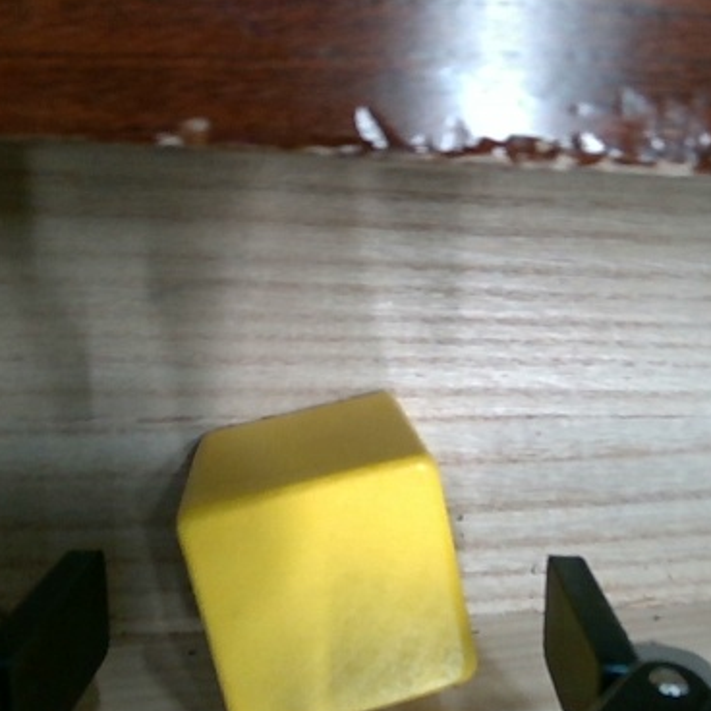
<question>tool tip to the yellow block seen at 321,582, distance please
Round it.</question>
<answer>2 centimetres</answer>
